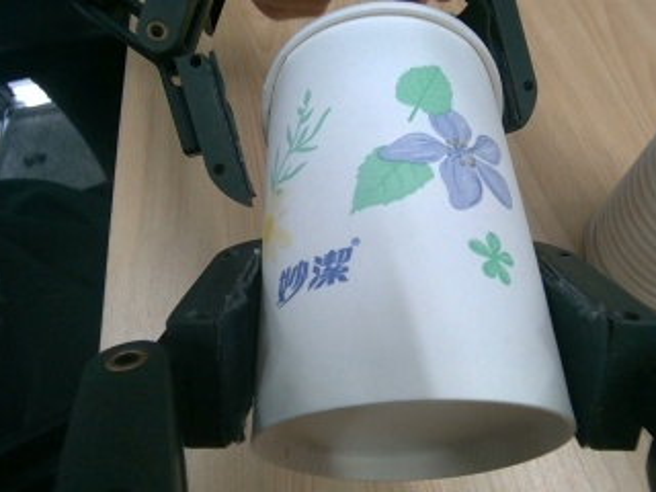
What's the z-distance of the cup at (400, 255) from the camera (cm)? 6.9cm
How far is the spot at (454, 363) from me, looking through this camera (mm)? 62mm
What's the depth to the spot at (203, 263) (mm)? 229mm
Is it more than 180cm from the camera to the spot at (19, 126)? No
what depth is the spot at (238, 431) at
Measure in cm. 7.5cm
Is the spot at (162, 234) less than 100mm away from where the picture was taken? No
